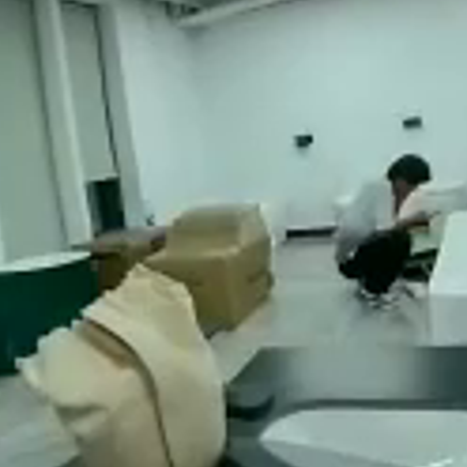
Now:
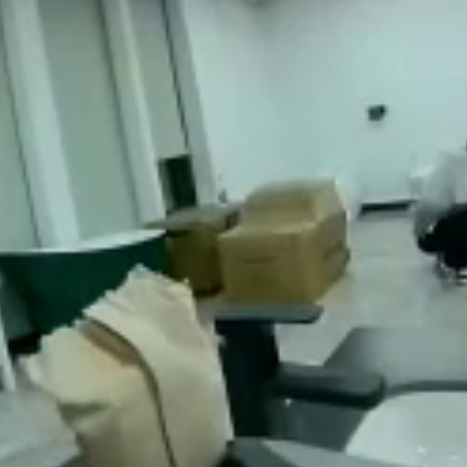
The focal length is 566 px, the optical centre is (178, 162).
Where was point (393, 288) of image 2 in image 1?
[315, 311]
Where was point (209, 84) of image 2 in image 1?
[139, 108]
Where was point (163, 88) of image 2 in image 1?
[94, 110]
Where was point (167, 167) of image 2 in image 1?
[96, 189]
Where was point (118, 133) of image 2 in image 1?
[47, 154]
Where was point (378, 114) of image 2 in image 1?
[304, 143]
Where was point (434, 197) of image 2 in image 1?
[357, 224]
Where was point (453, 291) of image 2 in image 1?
[373, 315]
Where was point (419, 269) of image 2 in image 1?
[341, 293]
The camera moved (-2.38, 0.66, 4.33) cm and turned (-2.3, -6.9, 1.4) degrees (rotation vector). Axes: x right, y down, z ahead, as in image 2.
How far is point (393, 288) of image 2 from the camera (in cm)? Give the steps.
Same point in image 1: (315, 311)
Lens distortion: too large to triangulate
Depth ~ 359.0 cm
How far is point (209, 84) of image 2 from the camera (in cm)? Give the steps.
Same point in image 1: (139, 108)
Lens distortion: small
Without the rotation = (139, 108) rotated by (2.3, 6.9, -1.4) degrees = (206, 85)
Disparity in x = 206 - 209 = -3 px, too small to triangulate
Depth ~ 522.4 cm
